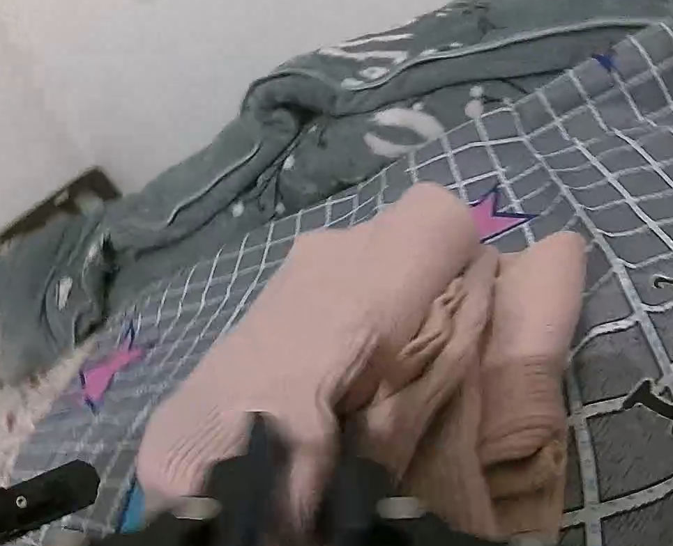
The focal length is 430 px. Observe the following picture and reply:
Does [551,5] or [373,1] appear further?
[373,1]

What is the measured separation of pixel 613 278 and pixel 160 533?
216mm

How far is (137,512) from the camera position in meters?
0.232

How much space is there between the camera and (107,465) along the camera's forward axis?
302 millimetres

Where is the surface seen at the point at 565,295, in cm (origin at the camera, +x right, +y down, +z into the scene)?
(9.7, 0.7, 16.3)

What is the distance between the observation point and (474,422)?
131mm

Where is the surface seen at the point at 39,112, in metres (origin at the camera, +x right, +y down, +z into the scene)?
(-0.963, -0.570, 1.111)

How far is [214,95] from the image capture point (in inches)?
39.40

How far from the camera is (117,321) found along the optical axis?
628 mm

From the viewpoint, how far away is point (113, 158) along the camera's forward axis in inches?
47.82

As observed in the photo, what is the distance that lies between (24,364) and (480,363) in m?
0.976

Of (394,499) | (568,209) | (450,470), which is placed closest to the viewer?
(394,499)

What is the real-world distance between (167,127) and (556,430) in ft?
3.967

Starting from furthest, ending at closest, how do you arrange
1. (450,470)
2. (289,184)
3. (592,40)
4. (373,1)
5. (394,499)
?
(373,1)
(289,184)
(592,40)
(450,470)
(394,499)

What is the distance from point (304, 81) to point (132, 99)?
2.563ft

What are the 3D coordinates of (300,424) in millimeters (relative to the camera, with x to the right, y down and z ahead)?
(-9, 41, 111)

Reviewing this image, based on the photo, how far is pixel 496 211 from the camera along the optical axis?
345 millimetres

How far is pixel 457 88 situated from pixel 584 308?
370mm

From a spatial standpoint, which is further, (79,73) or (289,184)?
(79,73)

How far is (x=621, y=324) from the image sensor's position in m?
0.159

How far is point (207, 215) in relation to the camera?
648 mm

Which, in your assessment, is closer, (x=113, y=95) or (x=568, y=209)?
(x=568, y=209)

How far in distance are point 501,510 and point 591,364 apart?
74mm
